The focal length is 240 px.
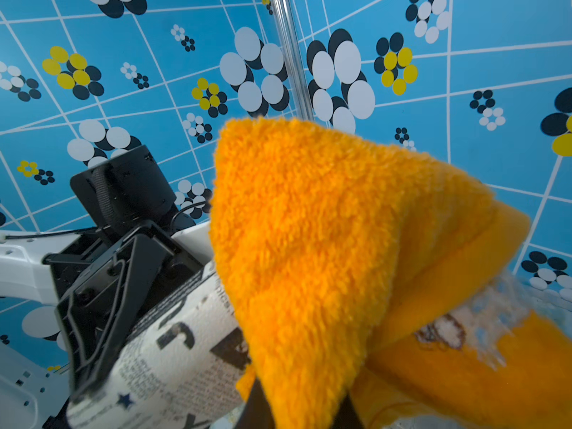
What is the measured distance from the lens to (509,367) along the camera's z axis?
0.235 feet

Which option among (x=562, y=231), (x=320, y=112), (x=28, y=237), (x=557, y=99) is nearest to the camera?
(x=28, y=237)

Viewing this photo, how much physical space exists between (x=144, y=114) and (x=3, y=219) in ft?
1.21

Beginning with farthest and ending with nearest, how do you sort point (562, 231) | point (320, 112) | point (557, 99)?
point (320, 112) > point (562, 231) > point (557, 99)

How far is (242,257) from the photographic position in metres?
0.06

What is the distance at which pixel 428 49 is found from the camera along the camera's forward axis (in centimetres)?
44.4

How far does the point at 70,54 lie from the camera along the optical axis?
51.7 centimetres

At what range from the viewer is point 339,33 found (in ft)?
1.91

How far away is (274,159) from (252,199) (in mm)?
11

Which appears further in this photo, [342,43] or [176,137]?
[176,137]

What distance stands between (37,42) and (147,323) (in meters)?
0.70

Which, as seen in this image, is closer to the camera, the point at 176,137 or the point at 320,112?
the point at 176,137

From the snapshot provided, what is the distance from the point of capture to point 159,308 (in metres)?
0.12

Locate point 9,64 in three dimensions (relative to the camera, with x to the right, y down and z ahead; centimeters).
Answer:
(-55.7, -28.0, 48.0)

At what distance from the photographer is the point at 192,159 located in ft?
2.25

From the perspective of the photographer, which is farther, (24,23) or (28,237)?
(24,23)

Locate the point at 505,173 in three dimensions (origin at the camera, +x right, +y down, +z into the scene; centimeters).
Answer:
(39.8, -7.0, 43.2)

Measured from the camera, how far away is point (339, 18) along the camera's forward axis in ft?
1.85

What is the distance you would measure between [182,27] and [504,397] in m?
0.80

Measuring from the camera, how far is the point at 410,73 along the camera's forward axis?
0.49 metres

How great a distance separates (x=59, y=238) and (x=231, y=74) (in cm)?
59.1

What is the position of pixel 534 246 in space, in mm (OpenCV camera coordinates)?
(461, 55, 443)

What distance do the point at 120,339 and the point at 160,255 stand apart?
0.06 metres
